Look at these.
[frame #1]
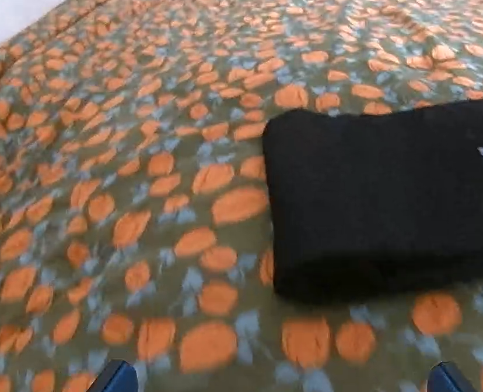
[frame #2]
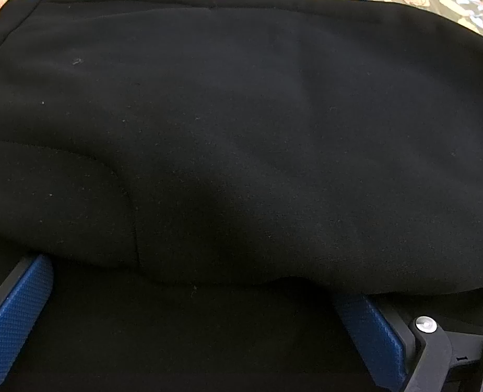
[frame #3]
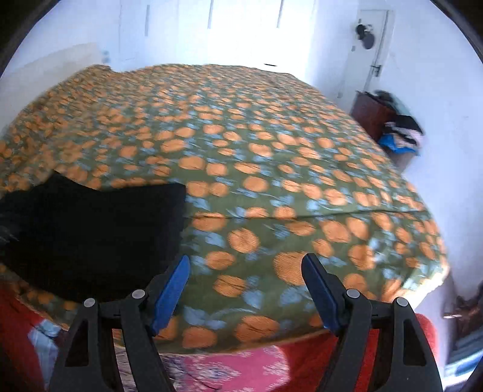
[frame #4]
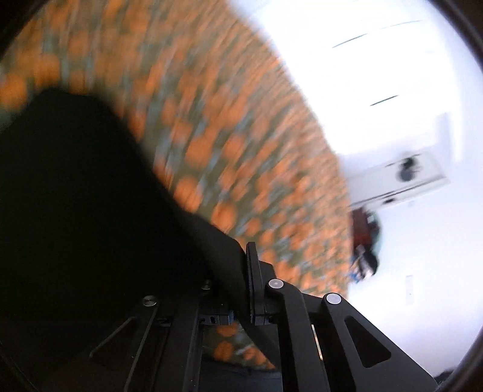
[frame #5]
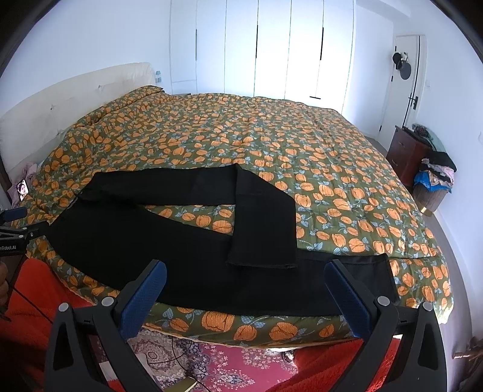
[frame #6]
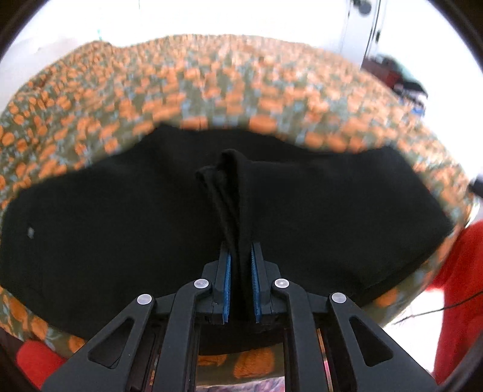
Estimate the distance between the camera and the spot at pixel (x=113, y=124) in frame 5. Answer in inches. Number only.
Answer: 31.5
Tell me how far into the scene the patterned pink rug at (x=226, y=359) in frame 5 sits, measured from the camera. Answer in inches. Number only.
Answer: 19.9
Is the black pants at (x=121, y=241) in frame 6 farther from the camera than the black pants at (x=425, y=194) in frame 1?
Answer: No.
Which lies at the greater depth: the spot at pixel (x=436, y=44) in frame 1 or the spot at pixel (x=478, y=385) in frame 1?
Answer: spot at pixel (x=436, y=44) in frame 1
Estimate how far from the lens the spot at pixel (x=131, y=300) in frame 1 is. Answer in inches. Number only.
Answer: 10.6
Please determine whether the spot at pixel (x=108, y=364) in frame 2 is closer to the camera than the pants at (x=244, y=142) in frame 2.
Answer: Yes.
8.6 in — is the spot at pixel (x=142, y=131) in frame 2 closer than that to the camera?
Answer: Yes.
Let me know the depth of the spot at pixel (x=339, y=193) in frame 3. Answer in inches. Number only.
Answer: 12.7
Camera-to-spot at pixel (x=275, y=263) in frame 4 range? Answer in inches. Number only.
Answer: 13.5
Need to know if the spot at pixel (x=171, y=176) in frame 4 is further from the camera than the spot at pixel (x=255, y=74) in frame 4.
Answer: No.
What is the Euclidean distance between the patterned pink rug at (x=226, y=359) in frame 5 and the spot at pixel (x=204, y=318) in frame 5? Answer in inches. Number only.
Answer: 18.8
